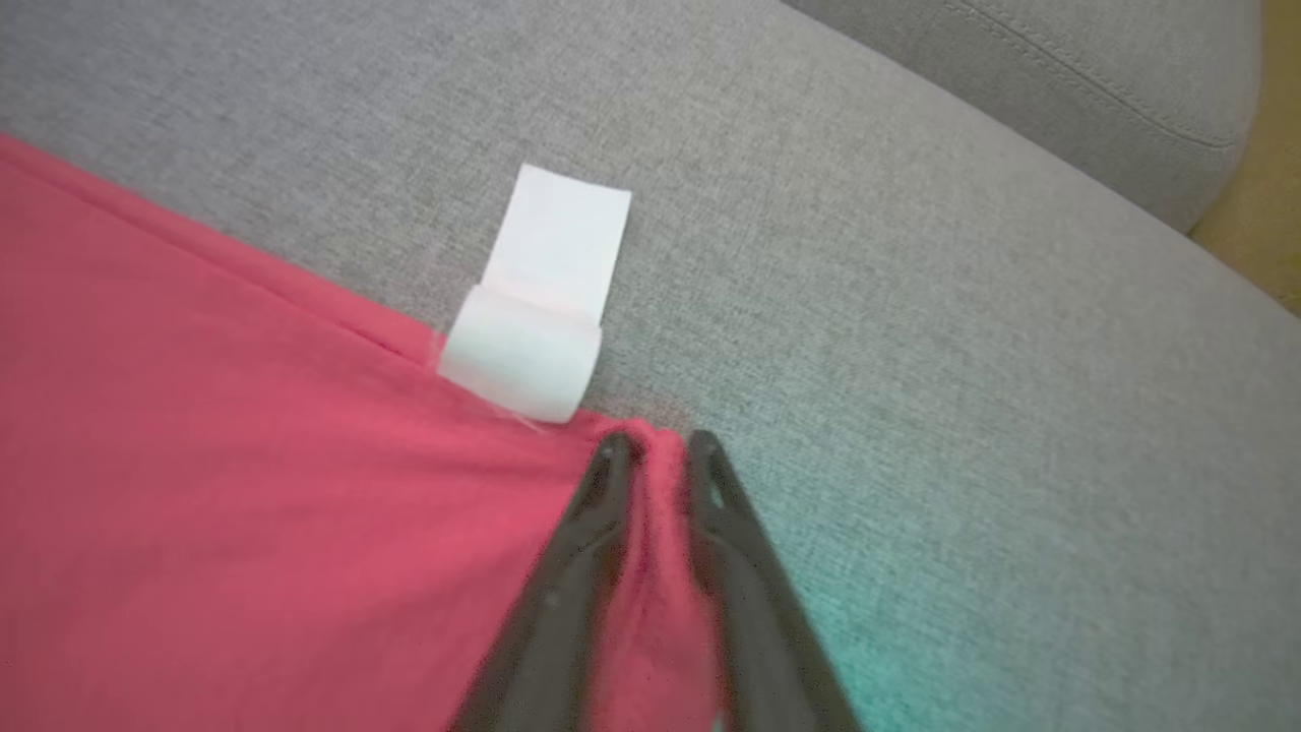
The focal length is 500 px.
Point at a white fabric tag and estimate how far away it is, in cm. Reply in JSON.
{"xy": [521, 349], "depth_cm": 8.9}
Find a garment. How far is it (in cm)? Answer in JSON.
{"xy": [282, 509], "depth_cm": 7.9}
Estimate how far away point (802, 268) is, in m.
0.120
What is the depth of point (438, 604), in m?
0.080
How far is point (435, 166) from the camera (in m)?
0.106
